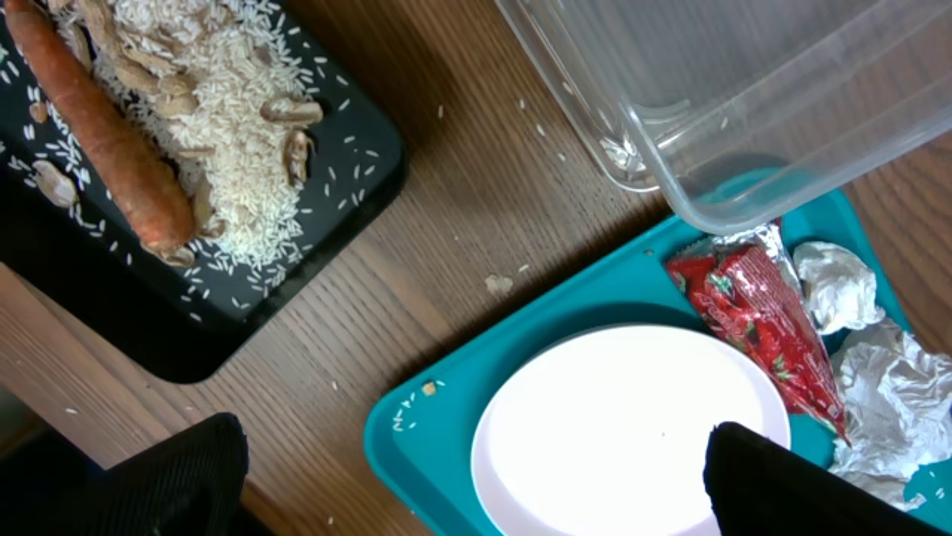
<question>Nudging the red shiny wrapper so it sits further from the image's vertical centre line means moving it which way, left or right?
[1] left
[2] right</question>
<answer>2</answer>
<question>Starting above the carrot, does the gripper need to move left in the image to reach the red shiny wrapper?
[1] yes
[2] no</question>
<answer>2</answer>
